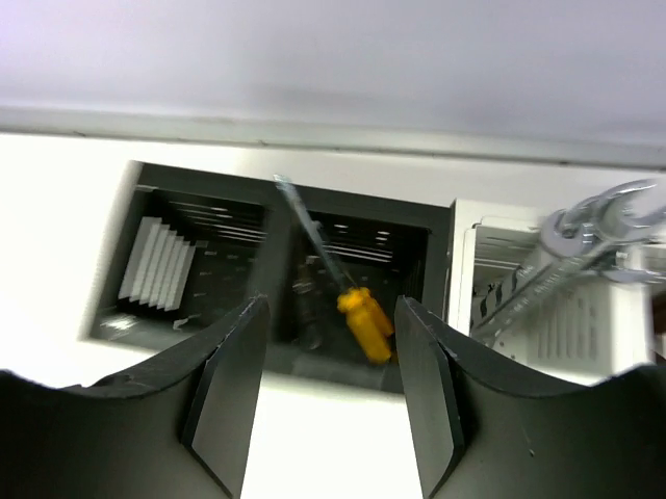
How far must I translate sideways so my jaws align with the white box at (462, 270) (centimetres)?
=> Right by 7.5 centimeters
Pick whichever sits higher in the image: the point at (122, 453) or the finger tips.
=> The finger tips
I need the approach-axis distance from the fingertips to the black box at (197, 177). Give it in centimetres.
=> Approx. 11.4 centimeters
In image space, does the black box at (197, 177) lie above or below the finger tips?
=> Above
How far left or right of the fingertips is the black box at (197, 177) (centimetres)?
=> Left by 8.2 centimeters
